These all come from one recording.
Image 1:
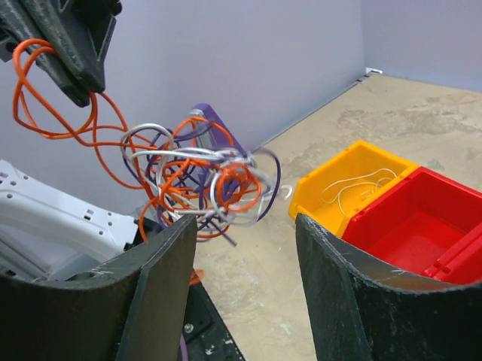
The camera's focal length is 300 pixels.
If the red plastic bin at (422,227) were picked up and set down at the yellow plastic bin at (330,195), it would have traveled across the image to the left.
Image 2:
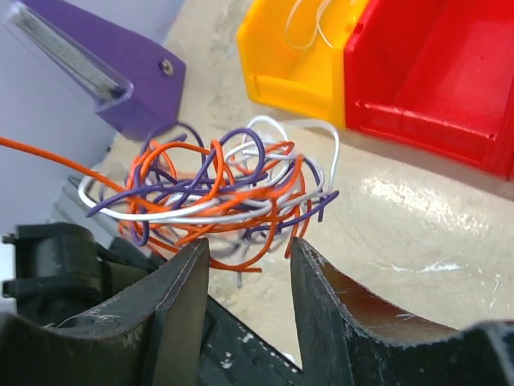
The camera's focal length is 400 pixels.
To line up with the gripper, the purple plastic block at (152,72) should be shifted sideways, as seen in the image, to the right.
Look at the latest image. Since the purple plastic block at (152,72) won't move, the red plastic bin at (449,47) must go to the left in the image to meet it.
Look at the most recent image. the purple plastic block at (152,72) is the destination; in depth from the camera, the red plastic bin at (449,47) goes farther
